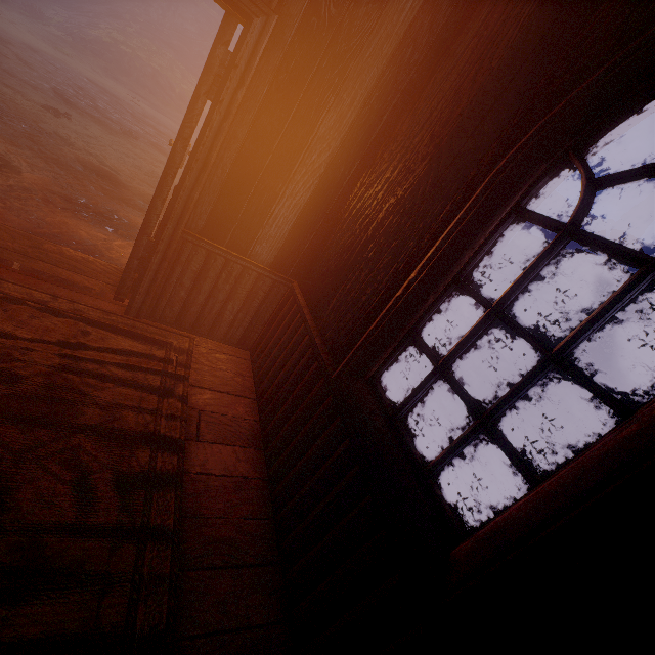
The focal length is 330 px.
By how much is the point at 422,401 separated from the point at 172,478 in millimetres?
6126

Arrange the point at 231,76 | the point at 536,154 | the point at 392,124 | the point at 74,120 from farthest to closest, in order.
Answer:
the point at 74,120
the point at 392,124
the point at 231,76
the point at 536,154

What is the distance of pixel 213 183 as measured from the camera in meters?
2.37

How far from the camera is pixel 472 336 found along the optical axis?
138cm

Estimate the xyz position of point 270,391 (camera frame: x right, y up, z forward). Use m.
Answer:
(-0.45, -0.51, 2.60)

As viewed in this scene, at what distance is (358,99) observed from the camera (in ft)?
7.62

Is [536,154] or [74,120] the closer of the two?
[536,154]

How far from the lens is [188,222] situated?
247 cm

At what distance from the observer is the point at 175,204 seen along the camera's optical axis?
2.30 meters

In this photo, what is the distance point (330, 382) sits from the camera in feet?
6.56

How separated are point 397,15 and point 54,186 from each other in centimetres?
620

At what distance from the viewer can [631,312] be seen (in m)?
18.5

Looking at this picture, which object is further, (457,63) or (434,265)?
(457,63)

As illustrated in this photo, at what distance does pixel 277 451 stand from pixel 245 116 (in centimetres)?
227

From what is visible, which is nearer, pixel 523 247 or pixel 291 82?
pixel 291 82

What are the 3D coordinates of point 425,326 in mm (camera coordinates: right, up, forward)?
(504, 3, 1688)

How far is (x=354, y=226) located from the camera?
2.47 m

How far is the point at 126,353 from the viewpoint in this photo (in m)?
2.34

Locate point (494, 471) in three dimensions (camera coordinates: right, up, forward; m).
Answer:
(3.36, -2.89, 6.58)

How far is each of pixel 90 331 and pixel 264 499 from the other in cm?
168

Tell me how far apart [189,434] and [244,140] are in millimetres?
2023

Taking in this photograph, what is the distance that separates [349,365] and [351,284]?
26.0 inches

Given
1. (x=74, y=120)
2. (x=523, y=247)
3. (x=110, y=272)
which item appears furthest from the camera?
(x=523, y=247)
